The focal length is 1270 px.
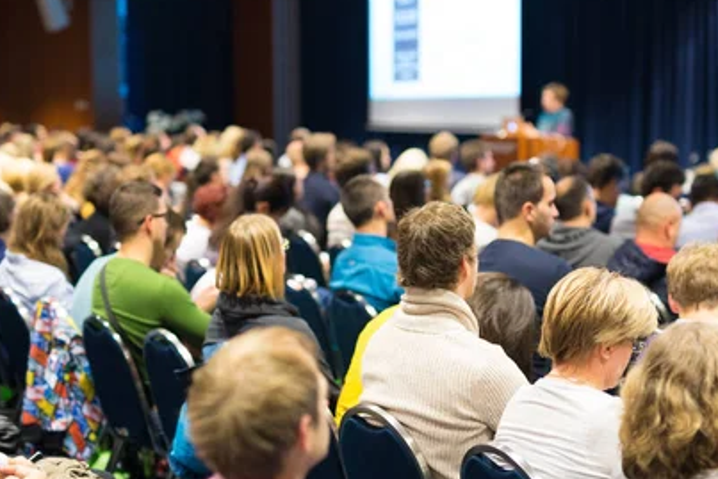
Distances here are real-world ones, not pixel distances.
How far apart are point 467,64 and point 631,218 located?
8.08 metres

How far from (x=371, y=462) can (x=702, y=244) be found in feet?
4.68

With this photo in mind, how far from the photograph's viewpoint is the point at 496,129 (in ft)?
48.8

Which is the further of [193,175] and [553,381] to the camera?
[193,175]

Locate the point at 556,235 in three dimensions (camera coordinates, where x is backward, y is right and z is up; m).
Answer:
(-5.91, 0.92, 0.02)

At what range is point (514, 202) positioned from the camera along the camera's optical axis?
528 cm

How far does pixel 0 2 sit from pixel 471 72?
529 inches

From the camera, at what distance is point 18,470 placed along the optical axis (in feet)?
10.2

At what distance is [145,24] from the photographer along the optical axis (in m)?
21.9

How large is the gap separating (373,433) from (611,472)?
2.22ft

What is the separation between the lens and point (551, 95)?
1264 centimetres

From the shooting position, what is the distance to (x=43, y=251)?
5.81 metres

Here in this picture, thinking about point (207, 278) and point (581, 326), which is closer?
point (581, 326)

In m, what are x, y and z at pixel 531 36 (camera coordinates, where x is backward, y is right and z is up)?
(-14.70, 2.00, 2.35)

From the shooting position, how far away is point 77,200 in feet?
30.6

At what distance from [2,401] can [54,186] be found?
8.87ft

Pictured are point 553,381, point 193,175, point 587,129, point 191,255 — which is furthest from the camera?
point 587,129

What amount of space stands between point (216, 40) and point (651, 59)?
10236 mm

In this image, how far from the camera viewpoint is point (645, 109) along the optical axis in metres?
13.6

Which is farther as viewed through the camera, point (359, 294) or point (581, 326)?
point (359, 294)

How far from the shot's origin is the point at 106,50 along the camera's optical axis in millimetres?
20272

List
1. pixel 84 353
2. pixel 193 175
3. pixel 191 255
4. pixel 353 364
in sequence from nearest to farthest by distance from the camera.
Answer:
pixel 353 364, pixel 84 353, pixel 191 255, pixel 193 175

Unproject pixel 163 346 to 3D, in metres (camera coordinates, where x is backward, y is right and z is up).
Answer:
(-4.37, -0.67, -0.37)
